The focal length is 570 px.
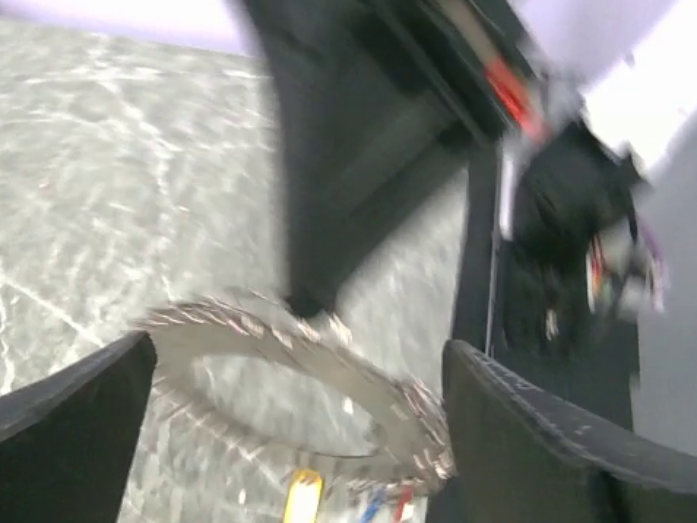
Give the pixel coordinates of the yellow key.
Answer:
[303, 500]

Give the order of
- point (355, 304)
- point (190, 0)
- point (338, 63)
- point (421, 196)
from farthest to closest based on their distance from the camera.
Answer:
point (190, 0), point (355, 304), point (421, 196), point (338, 63)

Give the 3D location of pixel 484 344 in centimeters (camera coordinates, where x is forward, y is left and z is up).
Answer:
(50.6, -11.9, -7.3)

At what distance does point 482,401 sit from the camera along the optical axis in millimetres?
115

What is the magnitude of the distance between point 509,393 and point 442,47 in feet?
0.339

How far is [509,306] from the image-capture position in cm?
51.5

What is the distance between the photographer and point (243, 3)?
0.175 m

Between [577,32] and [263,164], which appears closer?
[263,164]

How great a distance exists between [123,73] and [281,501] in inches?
21.50

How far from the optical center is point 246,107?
0.668 meters

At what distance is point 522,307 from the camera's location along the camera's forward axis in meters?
0.512

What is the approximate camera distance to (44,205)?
566mm

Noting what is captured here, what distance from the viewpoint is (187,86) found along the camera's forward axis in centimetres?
68.5

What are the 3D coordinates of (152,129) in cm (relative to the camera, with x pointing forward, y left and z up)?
(63.8, 22.1, 14.9)

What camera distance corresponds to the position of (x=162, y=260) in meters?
0.534

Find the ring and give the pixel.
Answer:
(357, 380)

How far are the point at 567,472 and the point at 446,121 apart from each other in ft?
0.399

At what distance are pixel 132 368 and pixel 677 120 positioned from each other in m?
0.400

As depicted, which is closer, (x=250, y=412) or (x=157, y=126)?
(x=250, y=412)
